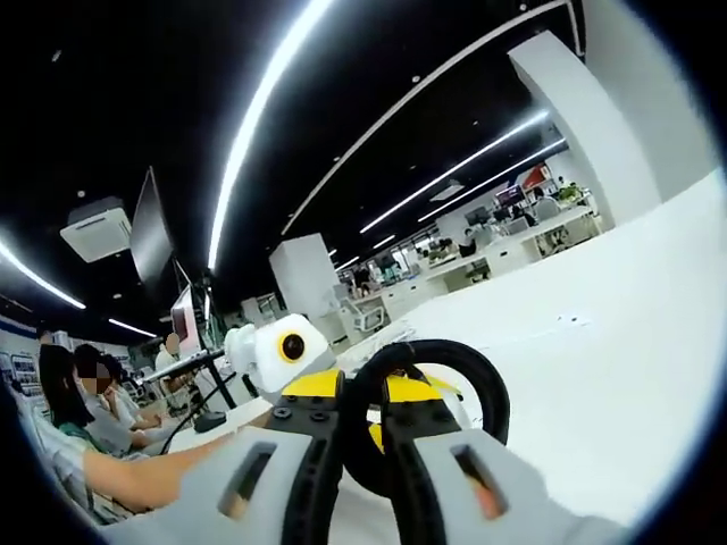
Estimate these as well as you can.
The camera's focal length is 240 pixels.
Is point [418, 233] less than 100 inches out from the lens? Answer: no
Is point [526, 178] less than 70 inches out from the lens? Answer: no
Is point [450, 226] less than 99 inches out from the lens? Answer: no
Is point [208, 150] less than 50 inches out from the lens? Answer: no
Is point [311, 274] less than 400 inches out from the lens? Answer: yes
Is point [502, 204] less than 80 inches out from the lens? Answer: no
